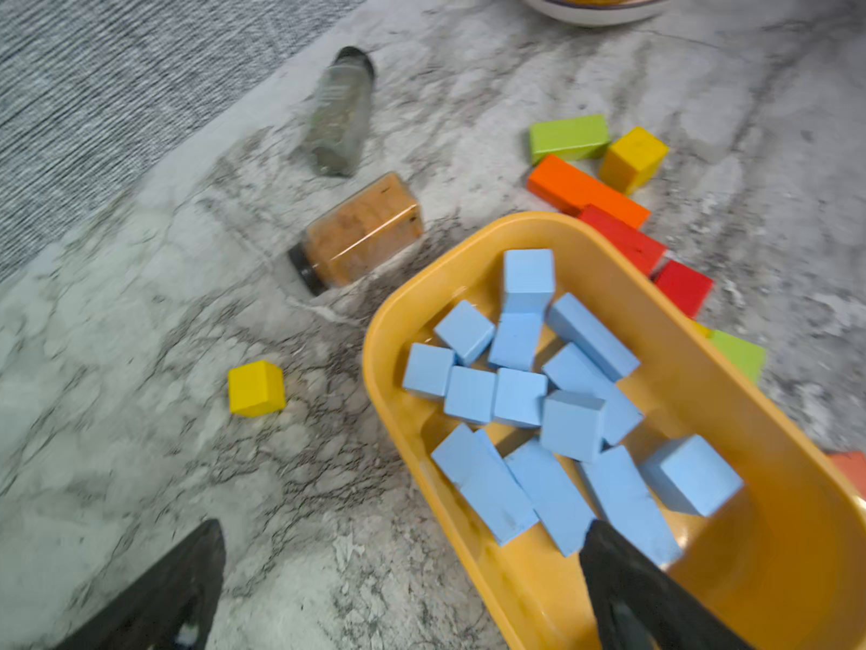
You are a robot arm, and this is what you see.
the yellow tray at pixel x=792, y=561 vertical offset from gripper line, tool frame = down: 9.0 cm
the blue building blocks approach depth from the gripper tips = 12.3 cm
the yellow cube offset from the jaw tips along pointing direction = 15.2 cm
lateral correction for the yellow cube = left: 10.0 cm
the yellow tray left or right of hand = right
